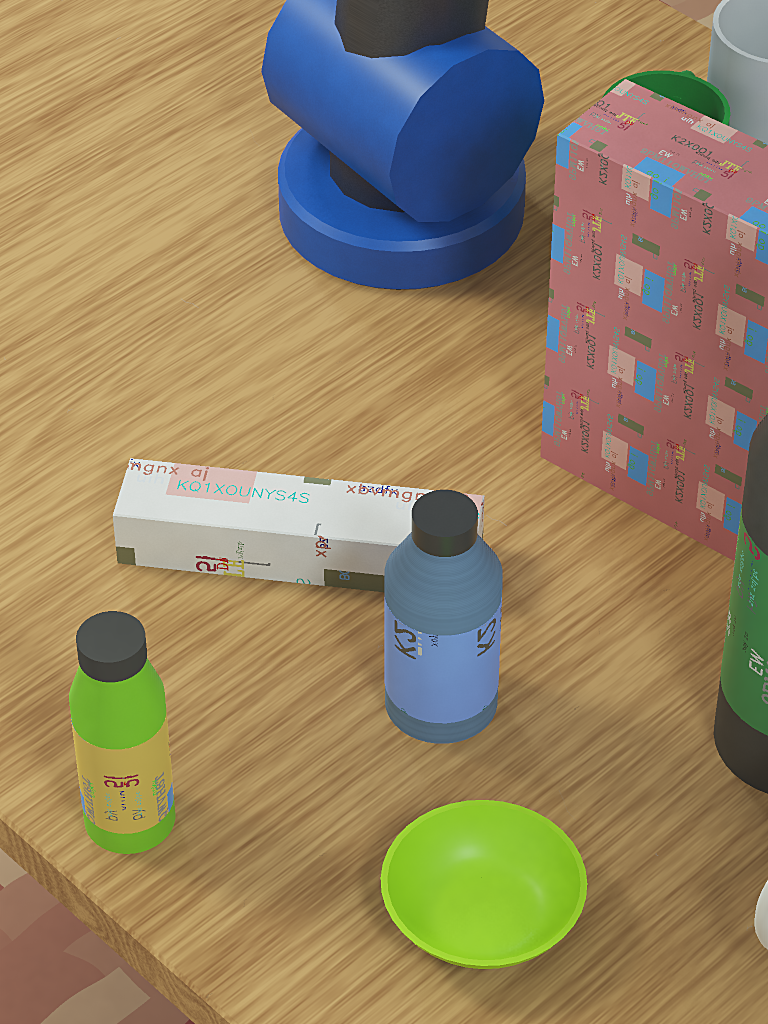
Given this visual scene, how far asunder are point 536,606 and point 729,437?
128mm

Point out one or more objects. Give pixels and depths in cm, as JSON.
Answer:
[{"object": "box", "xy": [262, 524], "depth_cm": 138.3}, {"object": "bottle", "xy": [121, 736], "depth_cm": 122.6}]

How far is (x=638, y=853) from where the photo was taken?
1.28 meters

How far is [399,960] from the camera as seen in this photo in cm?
124.3

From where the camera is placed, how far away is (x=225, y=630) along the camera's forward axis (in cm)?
138.2

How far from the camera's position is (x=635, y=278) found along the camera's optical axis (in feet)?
4.39

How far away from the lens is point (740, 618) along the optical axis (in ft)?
4.11

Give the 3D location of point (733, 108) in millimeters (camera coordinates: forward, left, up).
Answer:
(1552, -194, 223)

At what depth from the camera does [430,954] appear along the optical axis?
4.002 feet

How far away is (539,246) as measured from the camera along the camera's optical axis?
1.59 metres

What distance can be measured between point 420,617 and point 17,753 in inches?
8.23

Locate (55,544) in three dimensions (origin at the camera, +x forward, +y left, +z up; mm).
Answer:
(1423, 167, -16)

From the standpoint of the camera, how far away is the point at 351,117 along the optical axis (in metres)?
1.50

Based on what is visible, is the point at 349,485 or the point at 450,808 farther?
the point at 349,485

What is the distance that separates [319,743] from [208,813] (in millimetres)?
66

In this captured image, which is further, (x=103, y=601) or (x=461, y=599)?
(x=103, y=601)

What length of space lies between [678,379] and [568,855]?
0.25 meters

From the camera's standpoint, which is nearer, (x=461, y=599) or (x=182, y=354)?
(x=461, y=599)
